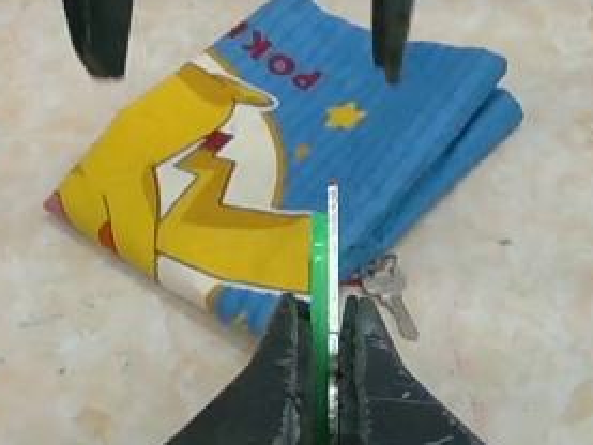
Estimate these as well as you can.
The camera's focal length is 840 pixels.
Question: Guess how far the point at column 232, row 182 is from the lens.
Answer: 49.0 centimeters.

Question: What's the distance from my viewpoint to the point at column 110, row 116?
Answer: 58.7 centimeters.

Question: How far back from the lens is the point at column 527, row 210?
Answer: 48.0 centimeters.

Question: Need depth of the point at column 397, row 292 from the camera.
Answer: 44.7 centimeters.

